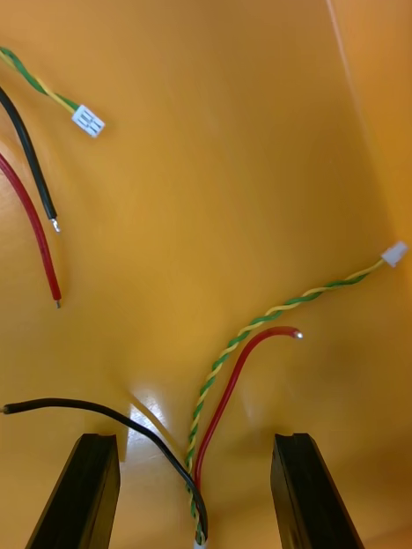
> Can you tell how far the point at column 204, row 264 is from the camera?
1: 43 mm
2: 89 mm
2
> Can you tell how far the point at column 234, row 91 is from the camera?
1: 76 mm
2: 41 mm
1
> Can you tell how far the point at column 49, row 270 is from the camera?
1: 21 mm
2: 165 mm
3: 42 mm
4: 83 mm
4
> Can you tell how far the point at column 366, row 250 is from the camera?
1: 53 mm
2: 92 mm
3: 274 mm
4: 159 mm
2
> Can you tell how far the point at column 371, row 130 is from the camera?
1: 223 mm
2: 134 mm
3: 81 mm
4: 49 mm
3
> Can you tell how far the point at column 52, row 278 is from the camera?
1: 159 mm
2: 84 mm
2
> Estimate the camera's range to the point at column 371, row 184.
1: 86 mm
2: 43 mm
1
